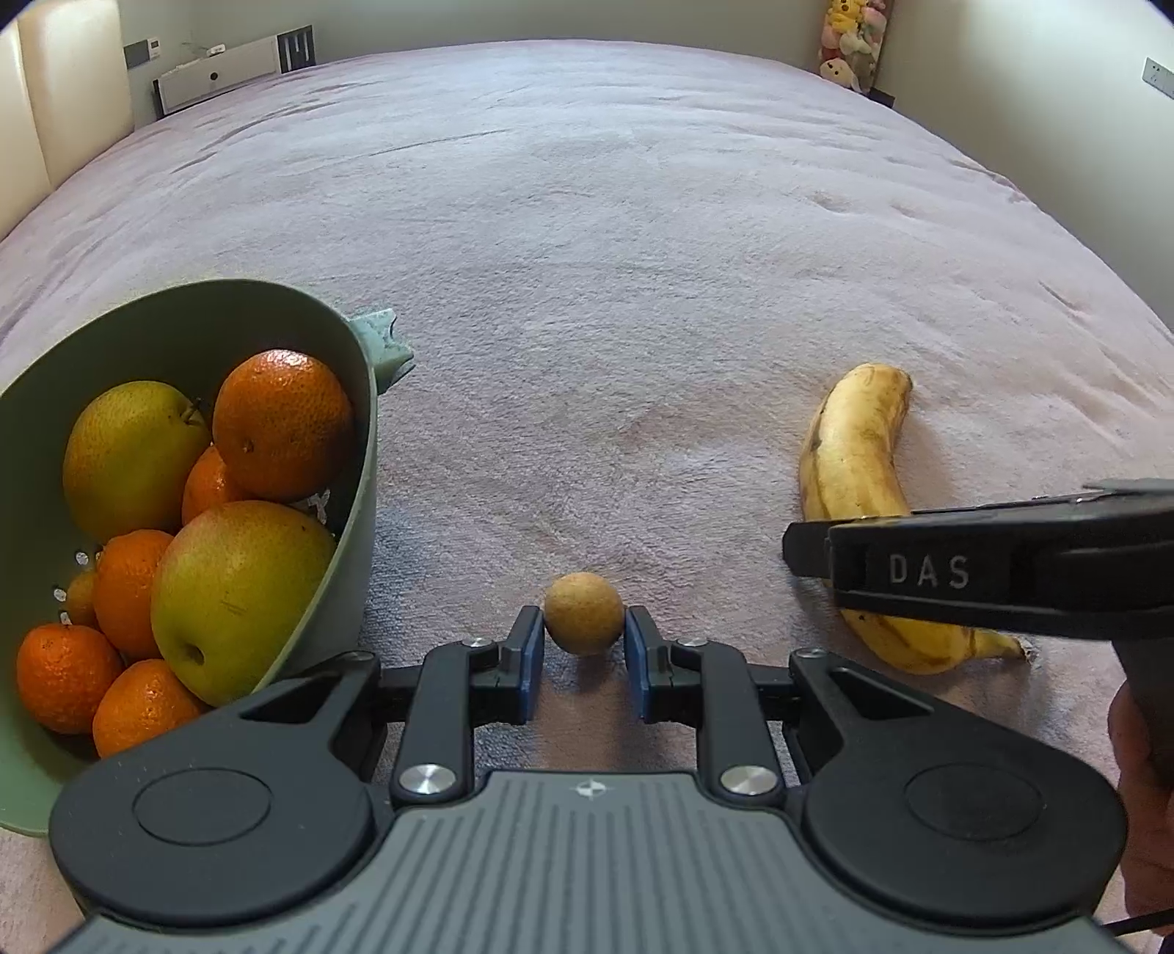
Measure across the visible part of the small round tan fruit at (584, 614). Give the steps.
Real span ≈ 2.4 cm
Edge pixels: (580, 571), (589, 656)
Span in pixels = √((589 - 580)² + (656 - 571)²) = 85 px
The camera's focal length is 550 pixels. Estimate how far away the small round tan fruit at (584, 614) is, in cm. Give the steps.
Depth = focal length · real span / span in pixels = 550 · 2.4 / 85 = 15.5 cm
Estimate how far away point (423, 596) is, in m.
0.177
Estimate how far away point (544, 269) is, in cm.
29.6
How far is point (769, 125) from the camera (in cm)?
56.5
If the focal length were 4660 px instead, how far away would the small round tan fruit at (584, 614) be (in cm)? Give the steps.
Depth = focal length · real span / span in pixels = 4660 · 2.4 / 85 = 131.6 cm
